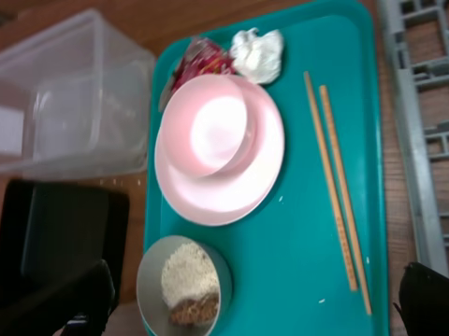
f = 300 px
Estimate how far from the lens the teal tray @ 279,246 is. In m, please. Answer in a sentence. From the viewpoint of this photo, the teal tray @ 279,246 is 0.343 m away.
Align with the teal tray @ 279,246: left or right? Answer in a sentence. Compared with the jaws, the teal tray @ 279,246 is off to the right.
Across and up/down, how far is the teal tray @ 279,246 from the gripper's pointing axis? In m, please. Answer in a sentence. The in-plane displacement from the gripper axis to the teal tray @ 279,246 amounts to 0.027 m right and 0.153 m down.
